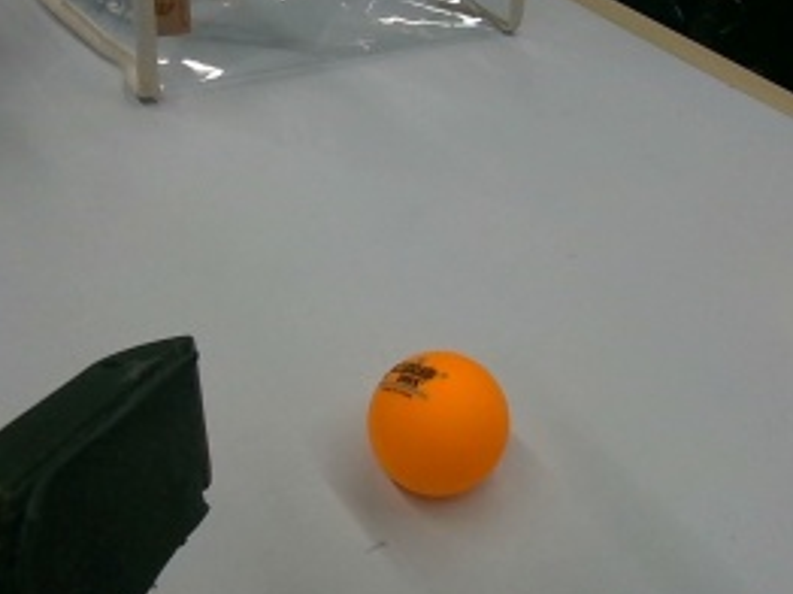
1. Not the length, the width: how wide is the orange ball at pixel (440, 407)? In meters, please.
~0.036 m
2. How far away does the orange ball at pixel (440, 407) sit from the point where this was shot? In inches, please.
~6.6 in
